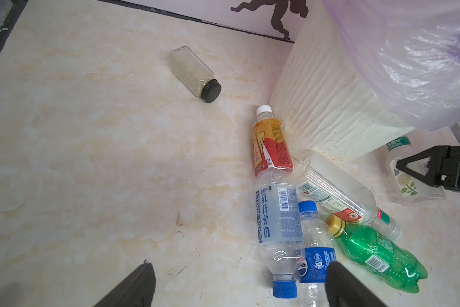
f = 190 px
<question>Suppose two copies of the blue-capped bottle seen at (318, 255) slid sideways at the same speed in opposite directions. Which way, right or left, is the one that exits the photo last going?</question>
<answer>Left</answer>
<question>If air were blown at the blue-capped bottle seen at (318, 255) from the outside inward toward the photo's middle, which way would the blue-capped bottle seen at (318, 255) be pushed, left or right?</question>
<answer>Left</answer>
